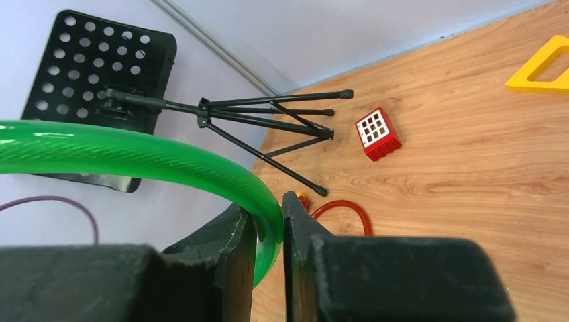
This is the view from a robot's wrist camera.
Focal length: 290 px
Input: I'm checking: the point at x=401, y=217 further than 22 centimetres from the camera? Yes or no?
Output: yes
Input: How far from the camera would you say the point at x=237, y=198 is in centimeters? Leave out the unit.
Output: 9.4
Input: Estimate depth: the point at x=60, y=72. Answer in centimeters. Leave out the unit.
Output: 65.4
